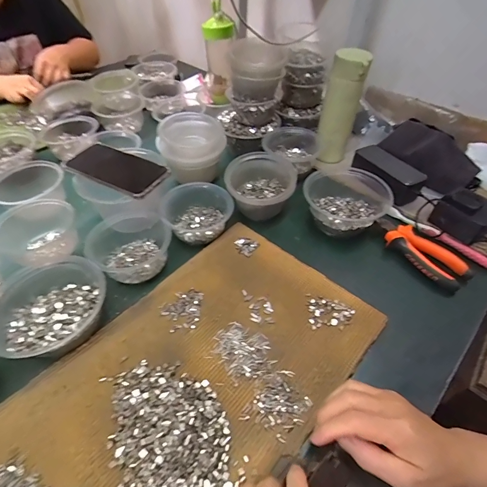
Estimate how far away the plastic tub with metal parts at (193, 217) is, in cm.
51.5
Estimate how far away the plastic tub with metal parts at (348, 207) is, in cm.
53.7
